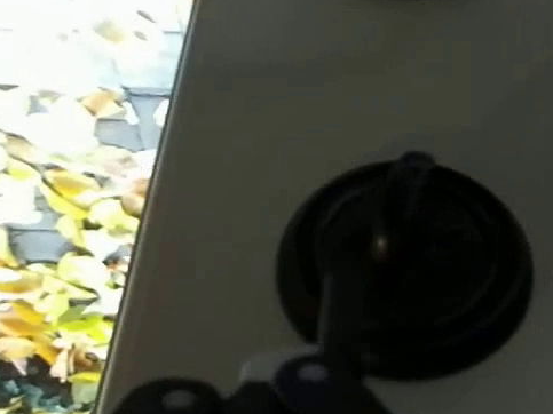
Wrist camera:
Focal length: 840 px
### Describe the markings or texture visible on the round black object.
It has faint concentric circular rims on its dark surface.

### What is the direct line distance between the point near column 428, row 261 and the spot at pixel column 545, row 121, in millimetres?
roughly 71 mm

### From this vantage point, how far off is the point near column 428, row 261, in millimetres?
Around 206 mm.

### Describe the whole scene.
A round black object with a raised handle-like part sits on a plain, shadowed greyish-brown panel. To the left, past the panel's edge, yellow and green fallen leaves lie scattered over grey paving in bright light. Dark, rounded shapes show along the bottom edge.

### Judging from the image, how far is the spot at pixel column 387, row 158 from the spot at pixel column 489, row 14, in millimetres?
Approximately 72 mm.

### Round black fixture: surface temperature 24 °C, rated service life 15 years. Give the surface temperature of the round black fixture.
24 °C

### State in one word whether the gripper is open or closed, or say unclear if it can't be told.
Unclear

